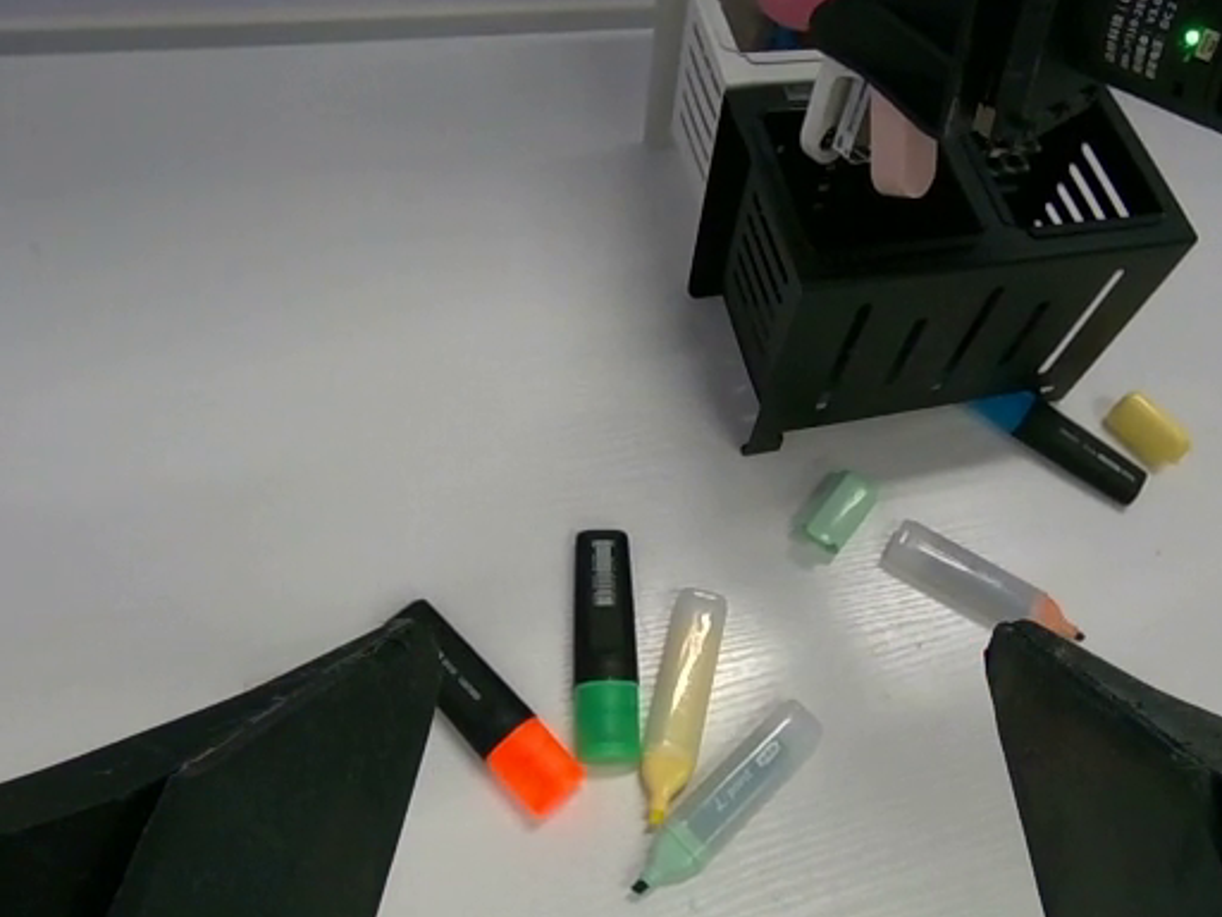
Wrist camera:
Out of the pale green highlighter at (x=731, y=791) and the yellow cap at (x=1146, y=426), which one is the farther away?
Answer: yellow cap
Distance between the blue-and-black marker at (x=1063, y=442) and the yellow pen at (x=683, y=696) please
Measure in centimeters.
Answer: 24.1
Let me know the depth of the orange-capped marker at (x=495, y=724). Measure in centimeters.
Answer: 37.2
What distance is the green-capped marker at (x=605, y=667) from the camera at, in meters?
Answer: 0.390
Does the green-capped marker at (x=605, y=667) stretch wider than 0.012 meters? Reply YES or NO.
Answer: YES
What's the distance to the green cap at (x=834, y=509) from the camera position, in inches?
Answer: 17.4
